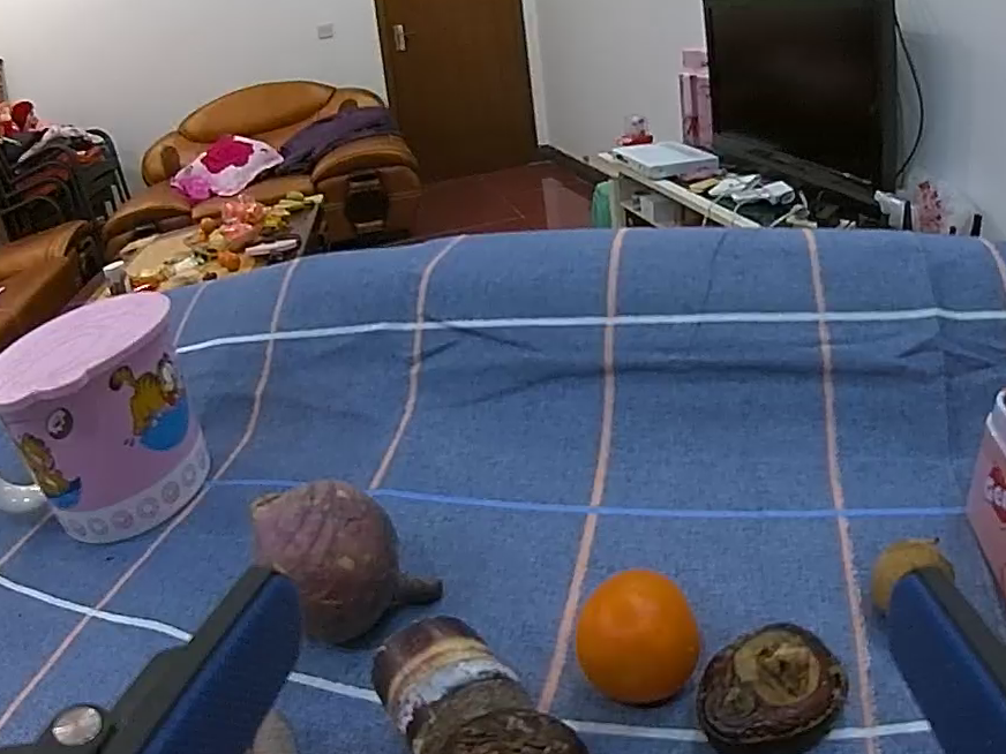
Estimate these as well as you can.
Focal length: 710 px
Operator: Under the convention that brightness falls off with distance from the lens in a depth image, which object shows up more dimly, the television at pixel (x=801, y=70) or the pink cartoon mug?
Robot: the television
Operator: For a viewer looking at a mirror reflection of this photo, which item sits on the right-hand side, the pink cartoon mug or the smaller orange at pixel (x=635, y=638)?
Robot: the pink cartoon mug
Operator: If a sideways scanning beam hits the pink cartoon mug after the television, is it travelling toward the right or left?
Robot: left
Operator: Nudging the television so it sits nearer the image's vertical centre line means moving it which way, right or left?
Robot: left
Operator: If the camera fired its flash, would the television catch more of that light than the smaller orange at pixel (x=635, y=638)?
Robot: no
Operator: After a quarter turn clockwise of the image, which of the television or the pink cartoon mug lies closer to the right edge?
Robot: the television
